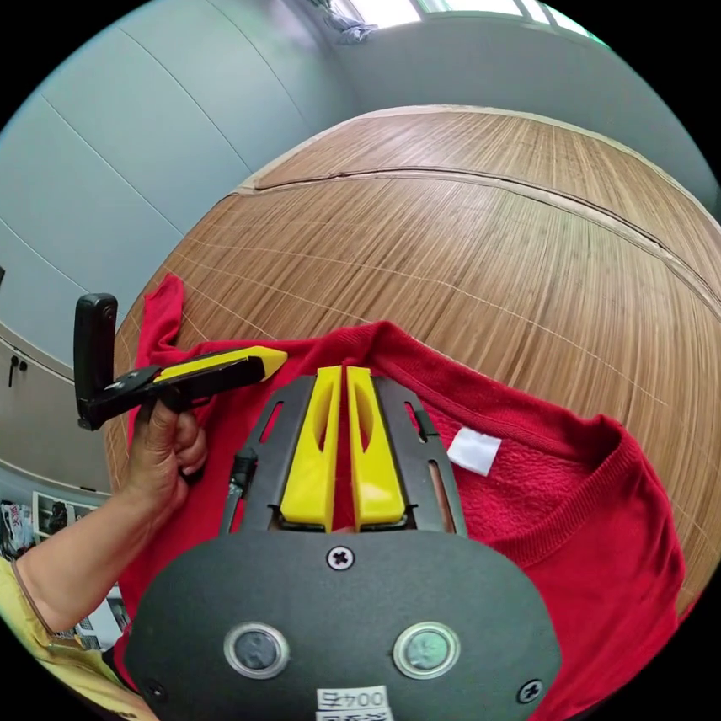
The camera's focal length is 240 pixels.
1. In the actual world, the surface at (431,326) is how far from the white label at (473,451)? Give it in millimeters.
about 92mm
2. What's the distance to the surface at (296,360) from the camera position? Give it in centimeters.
about 18.5cm
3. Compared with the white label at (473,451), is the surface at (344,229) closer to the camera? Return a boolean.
false
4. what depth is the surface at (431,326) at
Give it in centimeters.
about 17.0cm
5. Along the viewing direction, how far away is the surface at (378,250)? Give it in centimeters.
about 22.7cm
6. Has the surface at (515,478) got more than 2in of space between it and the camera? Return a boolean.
true
